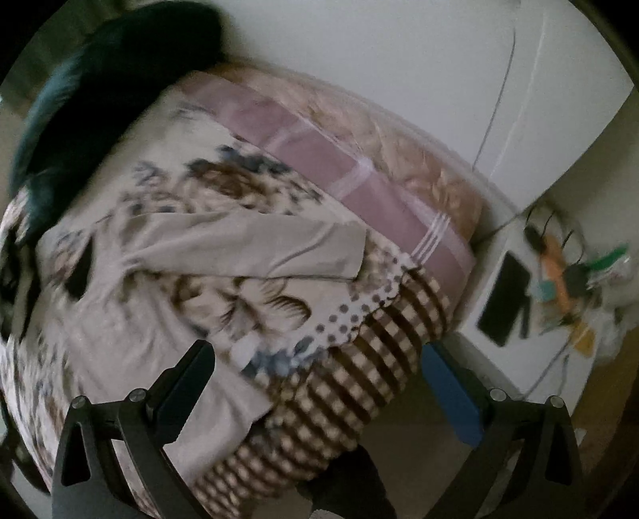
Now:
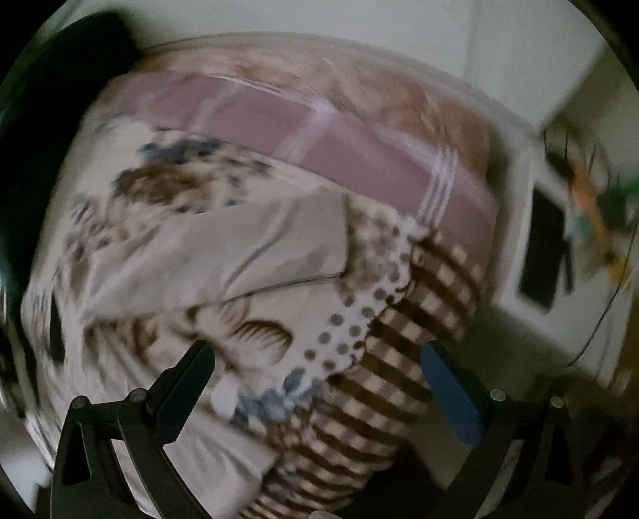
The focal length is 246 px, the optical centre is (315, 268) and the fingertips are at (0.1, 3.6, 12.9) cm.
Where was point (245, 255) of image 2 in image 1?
[292, 251]
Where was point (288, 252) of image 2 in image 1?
[322, 256]
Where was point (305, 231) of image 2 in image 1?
[337, 246]
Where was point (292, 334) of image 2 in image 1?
[311, 311]
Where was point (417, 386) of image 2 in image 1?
[389, 372]
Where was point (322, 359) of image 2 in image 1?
[327, 333]
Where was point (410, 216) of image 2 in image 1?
[406, 253]
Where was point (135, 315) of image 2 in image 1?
[183, 273]
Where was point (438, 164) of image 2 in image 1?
[434, 223]
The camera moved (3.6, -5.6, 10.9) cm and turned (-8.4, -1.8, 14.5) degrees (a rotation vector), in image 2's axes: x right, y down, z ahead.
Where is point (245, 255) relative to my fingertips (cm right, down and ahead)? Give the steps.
Match in image 1: (292, 251)
Lens distortion: small
With the camera's turn undone = (292, 251) rotated by (8.4, 1.8, -14.5) degrees = (291, 220)
Disparity in x = 291 - 245 = 46 px
Pixels from centre = 291 - 315 = -24 px
Depth = (focal length * move right - pixels from centre * move ahead) / disparity = (246 * 3.6 - (-24) * 10.9) / 46 = (885.6 - (-261.6)) / 46 = 1147.2 / 46 = 24.9 cm
Right of the camera ≈ -7.4 cm
Down from the camera ≈ -1.4 cm
Offset = (right, down, depth) - fingertips = (-7.4, -1.4, 24.9) - (0.1, 3.6, 12.9) = (-7.5, -5.0, 12.0) cm
Between the fingers? no
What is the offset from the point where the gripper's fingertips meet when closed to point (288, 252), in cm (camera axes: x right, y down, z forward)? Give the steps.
Match in image 1: (322, 256)
Lens distortion: small
With the camera's turn undone = (322, 256) rotated by (8.4, 1.8, -14.5) degrees = (322, 217)
Disparity in y = 217 - 252 = -35 px
Pixels from centre = 217 - 268 = -51 px
Depth = (focal length * move down - pixels from centre * move ahead) / disparity = (246 * (-5.6) - (-51) * 10.9) / (-35) = (-1377.6 - (-555.9)) / (-35) = -821.7 / (-35) = 23.5 cm
Right of the camera = (x - centre x) * depth / focal length = (288 - 315) * 23.5 / 246 = -2.6 cm
Down from the camera = (y - centre y) * depth / focal length = (252 - 268) * 23.5 / 246 = -1.5 cm
Offset = (right, down, depth) - fingertips = (-2.6, -1.5, 23.5) - (0.1, 3.6, 12.9) = (-2.7, -5.1, 10.6) cm
Between the fingers? no
